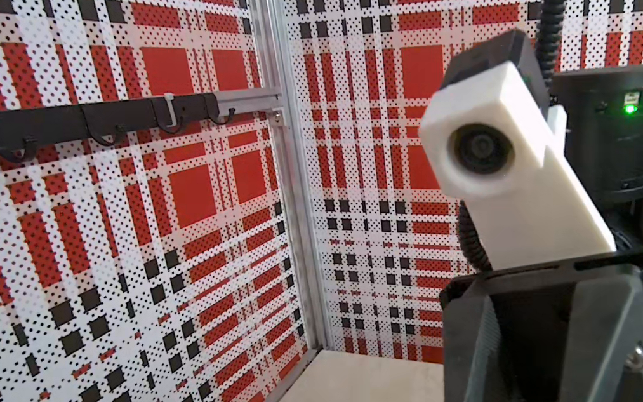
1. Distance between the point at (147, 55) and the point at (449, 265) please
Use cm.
Roughly 51.7cm
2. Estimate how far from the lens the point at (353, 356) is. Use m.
Roughly 0.816m
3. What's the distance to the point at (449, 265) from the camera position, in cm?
Roughly 74.4cm
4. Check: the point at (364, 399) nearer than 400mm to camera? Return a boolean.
False
